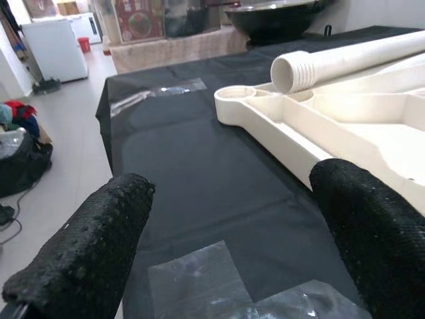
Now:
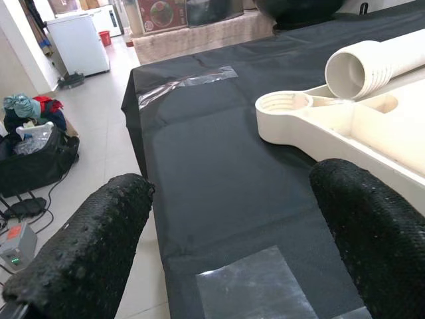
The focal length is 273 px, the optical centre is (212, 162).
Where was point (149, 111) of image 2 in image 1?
[120, 119]
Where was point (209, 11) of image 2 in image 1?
[187, 25]
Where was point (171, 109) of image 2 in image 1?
[141, 117]
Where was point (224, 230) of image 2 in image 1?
[179, 228]
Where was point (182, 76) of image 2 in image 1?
[154, 86]
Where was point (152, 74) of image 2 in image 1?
[125, 83]
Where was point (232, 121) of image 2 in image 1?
[196, 130]
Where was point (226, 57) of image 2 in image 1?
[198, 70]
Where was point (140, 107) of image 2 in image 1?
[112, 115]
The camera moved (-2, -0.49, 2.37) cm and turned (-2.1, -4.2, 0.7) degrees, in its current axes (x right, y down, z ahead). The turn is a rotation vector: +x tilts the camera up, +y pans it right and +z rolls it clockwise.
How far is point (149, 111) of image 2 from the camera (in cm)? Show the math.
Match in image 1: (120, 119)
Lens distortion: small
With the camera's turn undone = (120, 119) rotated by (2.1, 4.2, -0.7) degrees = (141, 111)
Shift in x = 141 - 149 = -8 px, too small to triangulate
Depth ≈ 42.6 cm
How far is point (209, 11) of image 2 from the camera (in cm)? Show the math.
Match in image 1: (187, 25)
Lens distortion: small
With the camera's turn undone = (187, 25) rotated by (2.1, 4.2, -0.7) degrees = (205, 13)
Shift in x = 205 - 209 = -4 px, too small to triangulate
Depth ≈ 109.9 cm
